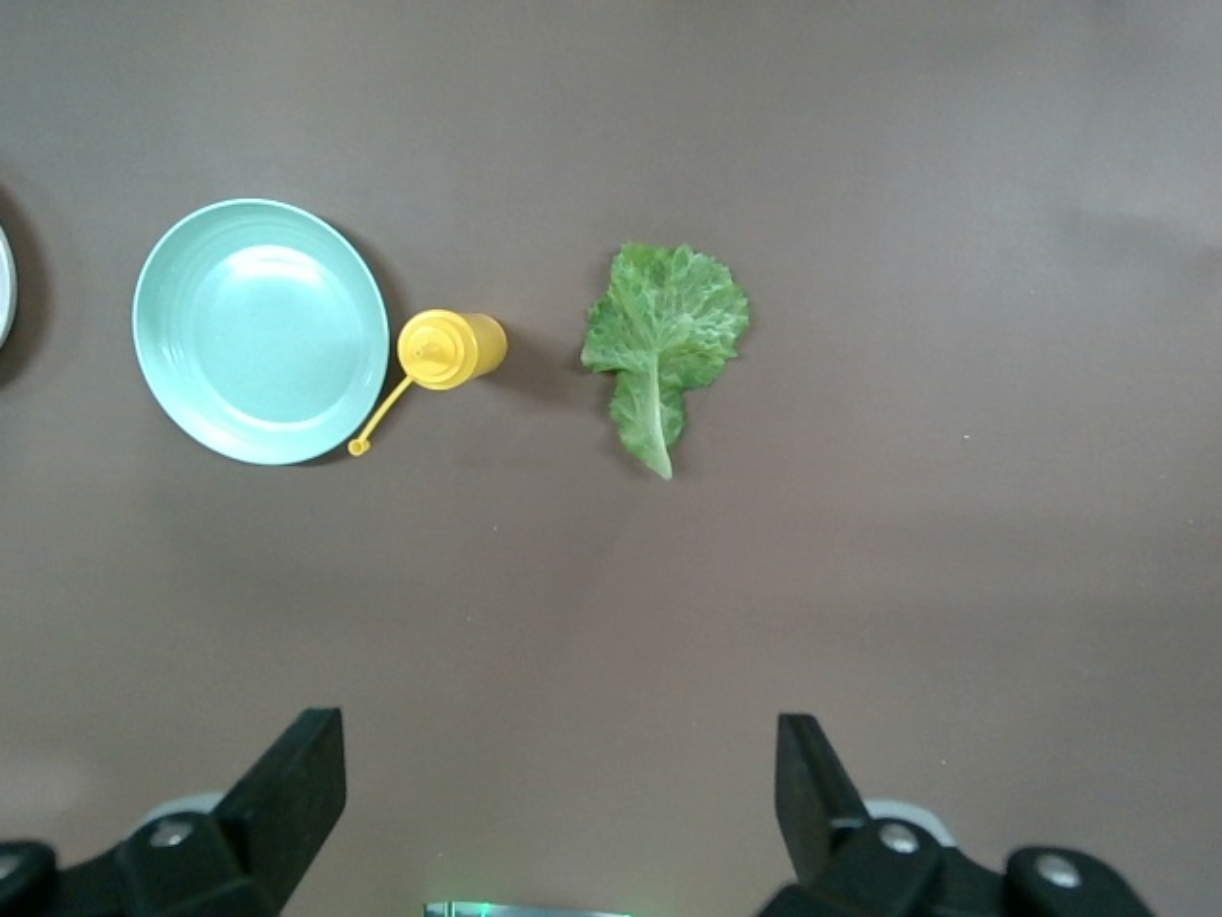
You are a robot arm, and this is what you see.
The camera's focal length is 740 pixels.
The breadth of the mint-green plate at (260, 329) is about 0.20 metres.
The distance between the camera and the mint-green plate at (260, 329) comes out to 0.58 metres.
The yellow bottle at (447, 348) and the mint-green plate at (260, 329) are 0.24 metres apart.
